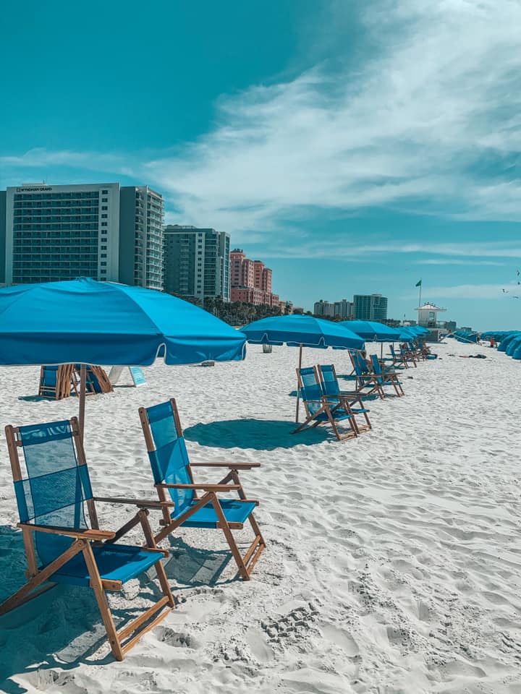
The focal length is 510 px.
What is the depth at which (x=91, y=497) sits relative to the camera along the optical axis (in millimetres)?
3152

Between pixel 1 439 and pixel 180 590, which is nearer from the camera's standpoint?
pixel 180 590

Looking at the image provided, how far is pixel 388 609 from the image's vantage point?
2977 millimetres

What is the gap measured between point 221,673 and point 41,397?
8.60 m

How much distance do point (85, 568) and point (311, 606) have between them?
131cm

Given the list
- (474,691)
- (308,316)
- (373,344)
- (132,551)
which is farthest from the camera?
(373,344)

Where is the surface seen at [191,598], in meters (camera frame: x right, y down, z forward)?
(-0.41, 1.51, 3.04)

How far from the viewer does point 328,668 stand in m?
2.46

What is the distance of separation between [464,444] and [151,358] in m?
5.87

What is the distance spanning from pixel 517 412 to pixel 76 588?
371 inches

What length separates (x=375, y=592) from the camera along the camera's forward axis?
10.4ft

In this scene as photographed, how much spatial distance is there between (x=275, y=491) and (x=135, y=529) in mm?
1477

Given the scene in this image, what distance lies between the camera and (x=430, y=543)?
3908 millimetres

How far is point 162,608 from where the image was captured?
9.46ft

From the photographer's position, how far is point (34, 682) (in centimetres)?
232

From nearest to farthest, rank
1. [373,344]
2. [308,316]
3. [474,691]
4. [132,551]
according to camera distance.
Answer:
1. [474,691]
2. [132,551]
3. [308,316]
4. [373,344]

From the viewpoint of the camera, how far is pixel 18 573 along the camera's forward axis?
10.8ft

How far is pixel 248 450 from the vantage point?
6586 millimetres

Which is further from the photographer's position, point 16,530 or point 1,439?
point 1,439

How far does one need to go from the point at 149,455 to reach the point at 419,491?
9.96 ft

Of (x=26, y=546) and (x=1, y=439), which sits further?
(x=1, y=439)

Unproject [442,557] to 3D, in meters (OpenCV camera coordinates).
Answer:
(1.32, 1.53, 3.68)

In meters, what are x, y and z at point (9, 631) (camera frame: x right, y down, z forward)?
(-1.33, 1.50, 2.68)
